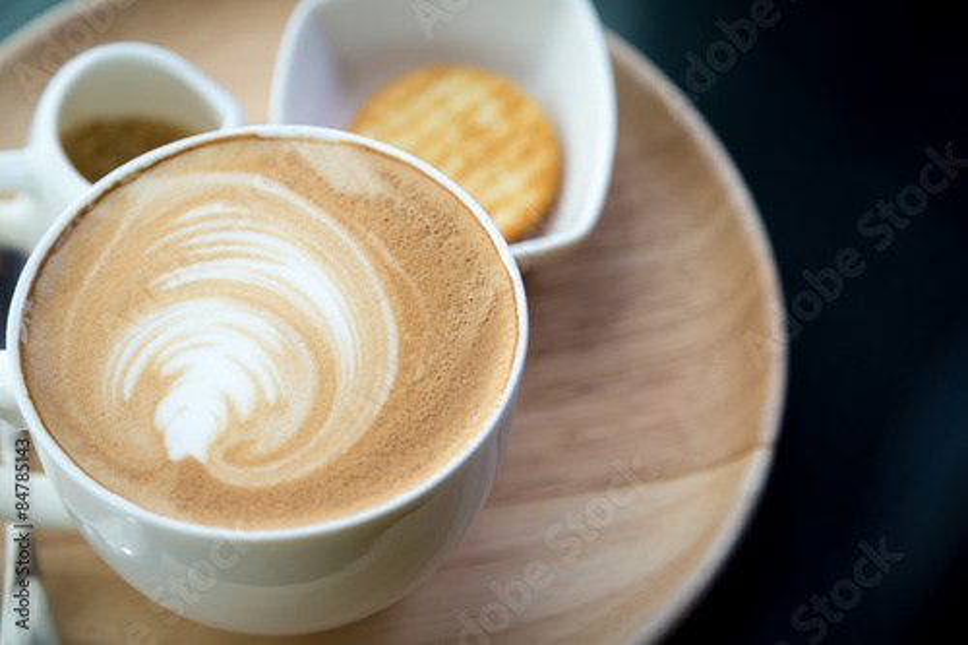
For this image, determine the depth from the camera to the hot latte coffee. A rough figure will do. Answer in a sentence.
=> It's about 29 centimetres away.
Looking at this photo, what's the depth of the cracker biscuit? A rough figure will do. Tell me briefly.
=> Somewhere near 40 centimetres.
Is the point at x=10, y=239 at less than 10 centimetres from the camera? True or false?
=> false
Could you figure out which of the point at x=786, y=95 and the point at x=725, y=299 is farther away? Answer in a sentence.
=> The point at x=786, y=95 is the farther one.
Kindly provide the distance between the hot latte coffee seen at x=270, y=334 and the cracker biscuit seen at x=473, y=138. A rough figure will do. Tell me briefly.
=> Somewhere around 13 centimetres.
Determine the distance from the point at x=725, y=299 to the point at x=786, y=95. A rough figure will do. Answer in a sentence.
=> My estimate is 14 centimetres.
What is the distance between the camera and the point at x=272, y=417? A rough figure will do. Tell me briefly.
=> Looks like 28 centimetres.
